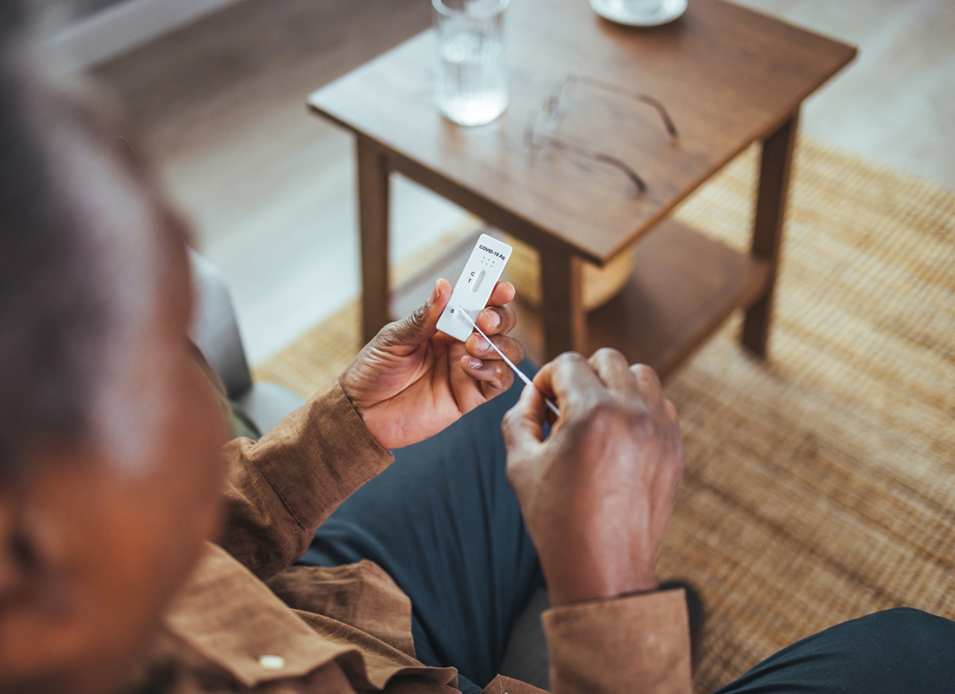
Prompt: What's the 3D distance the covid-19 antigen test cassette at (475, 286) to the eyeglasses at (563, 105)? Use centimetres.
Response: 41 centimeters

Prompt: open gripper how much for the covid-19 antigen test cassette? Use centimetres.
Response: 2 centimeters

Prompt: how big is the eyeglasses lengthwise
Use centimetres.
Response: 14 centimeters

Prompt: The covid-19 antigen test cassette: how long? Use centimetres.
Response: 7 centimeters

